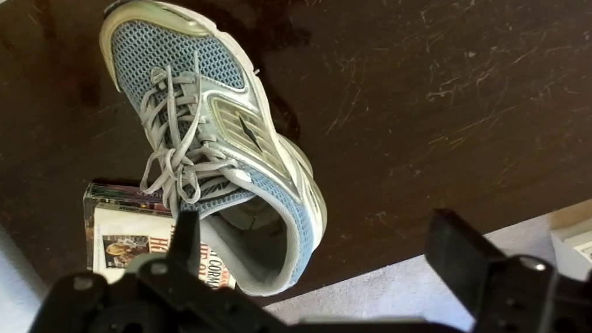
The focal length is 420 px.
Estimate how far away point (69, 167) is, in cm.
53.4
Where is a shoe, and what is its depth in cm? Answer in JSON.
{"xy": [237, 173], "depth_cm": 28.3}
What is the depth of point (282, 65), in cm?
46.8
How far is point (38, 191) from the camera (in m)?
0.55
